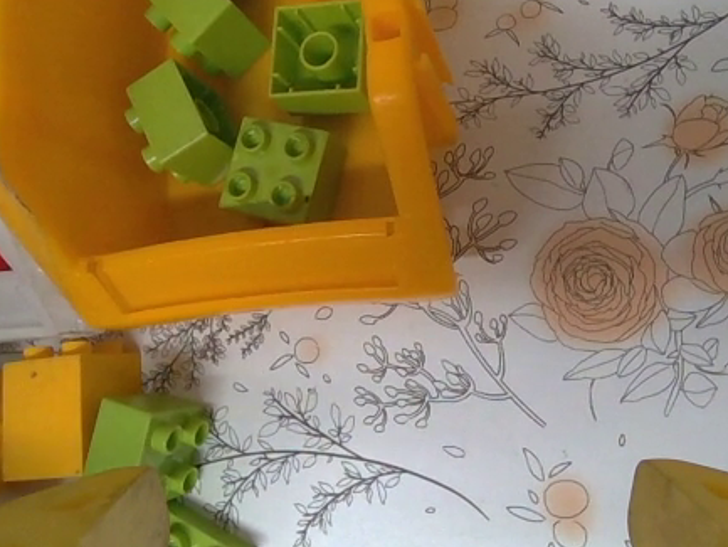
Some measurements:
Is my hand over to the right of the light green lego at 214,34? Answer yes or no.
=> yes
What vertical direction in the picture is the light green lego at 214,34 from the orange-yellow bin at 143,251, up or down?
=> up
If the orange lego at 54,391 stays perfectly still, does the gripper have to move to the right to line up with it? Answer yes or no.
=> no
Which horizontal direction should the orange-yellow bin at 143,251 be moved so that it is in the centre of the image, not off to one side?
=> right
Does a forward translation of 10 inches leave the gripper's fingertips short of the point level with the light green lego at 214,34? Answer yes or no.
=> no
Which way in the image, up or down, should the robot move the orange-yellow bin at 143,251 to put it at the orange lego at 54,391?
=> down
